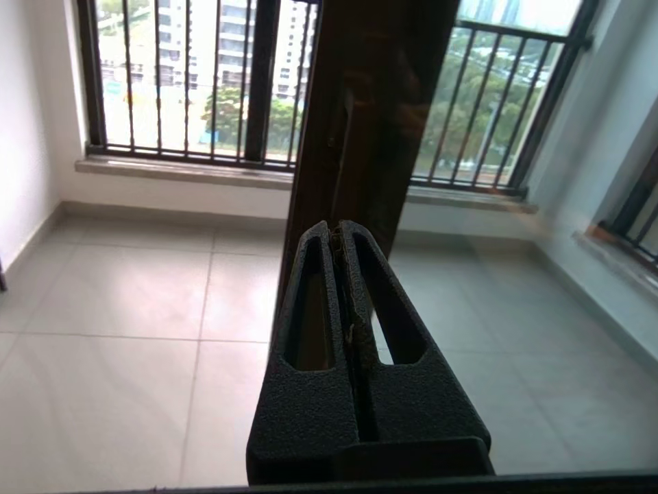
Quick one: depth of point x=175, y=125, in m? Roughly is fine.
2.07 metres.
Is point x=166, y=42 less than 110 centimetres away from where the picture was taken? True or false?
False.
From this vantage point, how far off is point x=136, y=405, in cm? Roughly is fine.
117 centimetres.
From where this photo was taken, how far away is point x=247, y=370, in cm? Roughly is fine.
133 centimetres.
